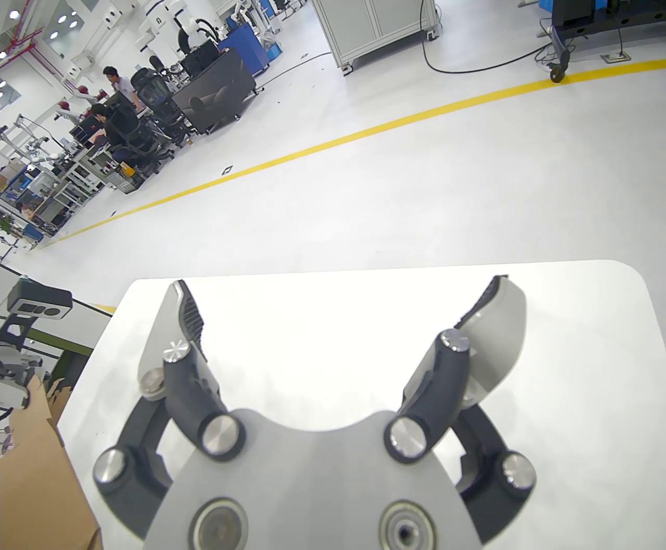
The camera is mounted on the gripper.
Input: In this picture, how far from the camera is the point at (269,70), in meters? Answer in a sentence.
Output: The depth of the point at (269,70) is 3.83 m.
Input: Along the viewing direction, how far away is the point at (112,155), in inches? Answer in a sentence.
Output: From where the picture was taken, the point at (112,155) is about 120 in away.
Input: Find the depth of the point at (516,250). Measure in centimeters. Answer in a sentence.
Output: Looking through the camera, the point at (516,250) is about 84 cm away.
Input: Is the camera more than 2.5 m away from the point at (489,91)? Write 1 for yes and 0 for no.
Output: 0
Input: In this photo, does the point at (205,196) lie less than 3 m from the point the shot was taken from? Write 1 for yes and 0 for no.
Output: 1
